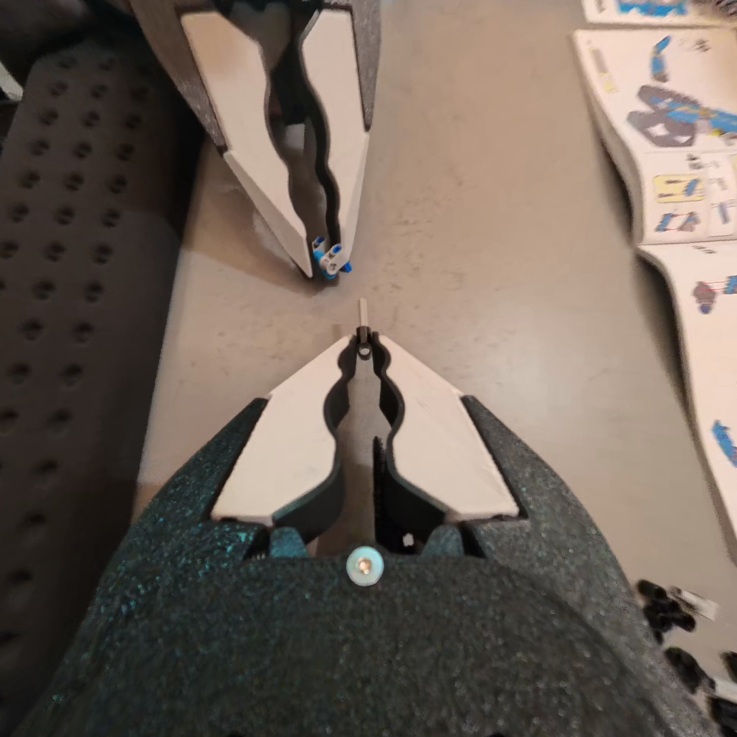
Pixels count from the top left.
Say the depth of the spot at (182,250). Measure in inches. 7.3
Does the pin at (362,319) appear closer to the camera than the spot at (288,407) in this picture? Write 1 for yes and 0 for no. 0
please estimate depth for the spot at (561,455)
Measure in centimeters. 16.7
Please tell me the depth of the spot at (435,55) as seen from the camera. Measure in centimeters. 23.0
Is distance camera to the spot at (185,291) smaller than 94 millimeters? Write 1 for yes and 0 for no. 0
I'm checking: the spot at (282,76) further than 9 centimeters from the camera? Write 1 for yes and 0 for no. 1
